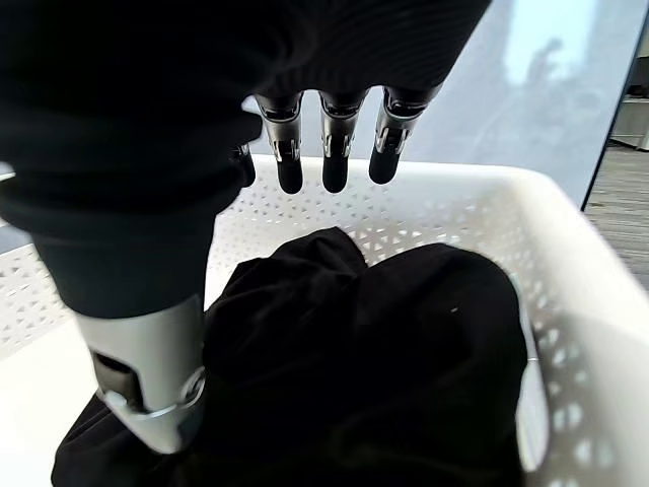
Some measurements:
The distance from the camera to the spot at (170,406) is 84 millimeters.
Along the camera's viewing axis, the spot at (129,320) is 67 millimeters out.
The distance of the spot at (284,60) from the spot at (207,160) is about 25 millimeters.
